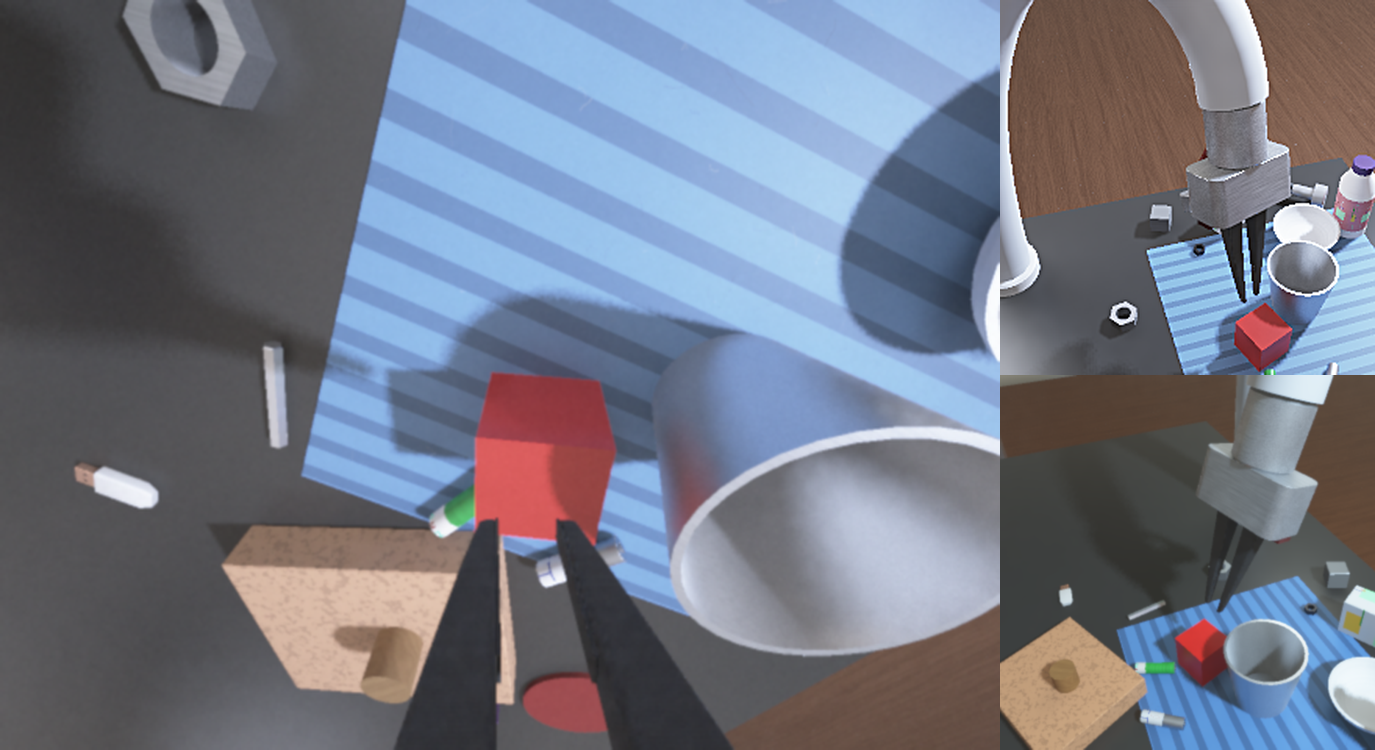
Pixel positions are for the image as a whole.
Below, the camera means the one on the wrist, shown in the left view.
- the nut lateral side relative to the gripper: Left.
- sideways alignment to the box seen at (x=352, y=596): Left 3.6 inches.
- the driver bit L/R of the jaws: Left.
- forward reach from the gripper tips to the block seen at (x=543, y=454): 1.4 inches.
- sideways alignment to the battery seen at (x=453, y=512): Left 1.2 inches.
